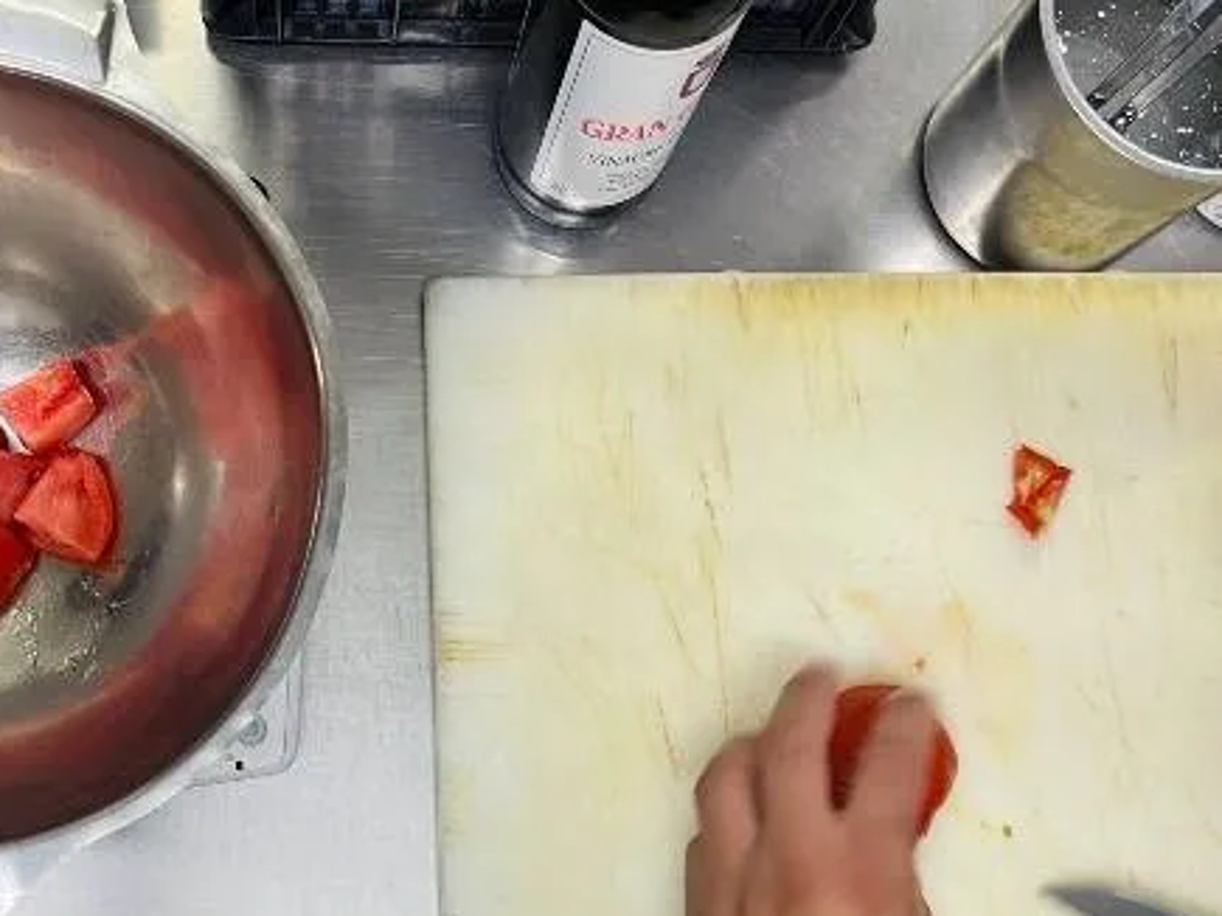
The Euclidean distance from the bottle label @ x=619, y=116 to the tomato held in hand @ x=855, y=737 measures 239 millimeters.
